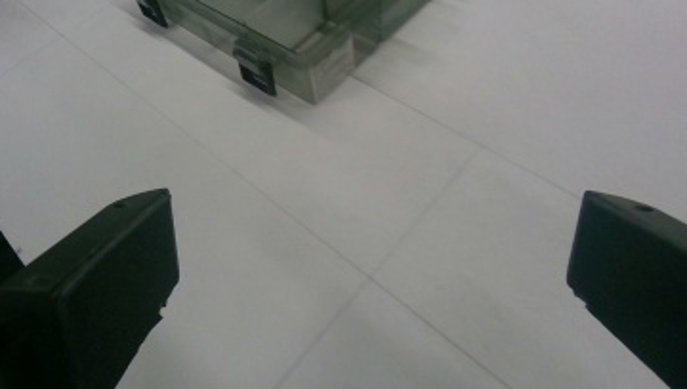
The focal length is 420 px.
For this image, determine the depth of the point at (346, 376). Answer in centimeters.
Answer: 17.3 centimeters
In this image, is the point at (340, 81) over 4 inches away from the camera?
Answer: Yes
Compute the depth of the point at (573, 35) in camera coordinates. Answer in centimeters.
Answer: 25.4 centimeters
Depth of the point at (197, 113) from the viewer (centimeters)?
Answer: 25.5 centimeters
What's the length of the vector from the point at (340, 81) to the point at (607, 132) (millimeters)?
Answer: 148 millimeters
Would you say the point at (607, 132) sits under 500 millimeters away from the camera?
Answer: Yes
